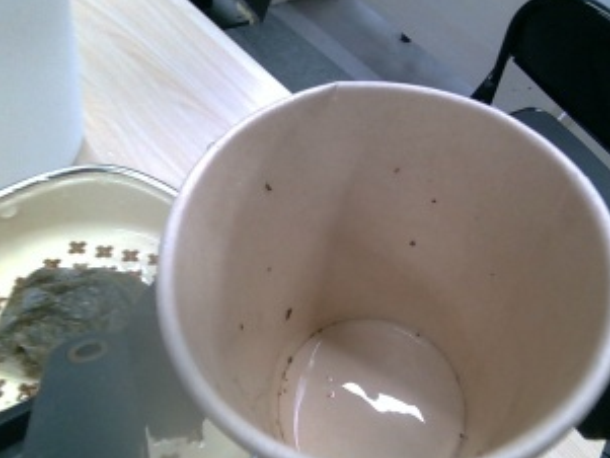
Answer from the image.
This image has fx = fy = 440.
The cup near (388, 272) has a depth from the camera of 13.4 centimetres.
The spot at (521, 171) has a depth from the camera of 8.3 centimetres.
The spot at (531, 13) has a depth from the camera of 71.7 centimetres.
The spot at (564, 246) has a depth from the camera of 7.7 centimetres.
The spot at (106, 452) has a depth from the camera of 5.0 centimetres.
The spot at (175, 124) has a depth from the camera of 40.6 centimetres.
